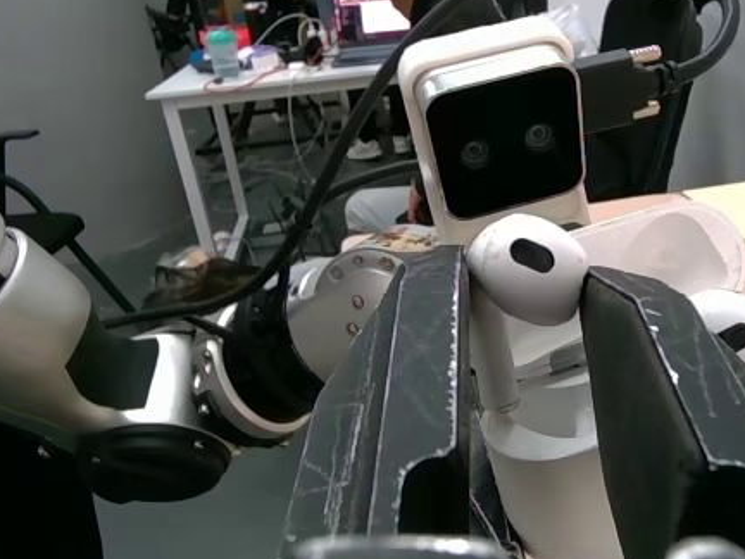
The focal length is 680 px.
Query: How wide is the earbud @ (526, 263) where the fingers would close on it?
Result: around 2 cm
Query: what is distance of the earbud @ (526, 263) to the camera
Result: around 10 cm
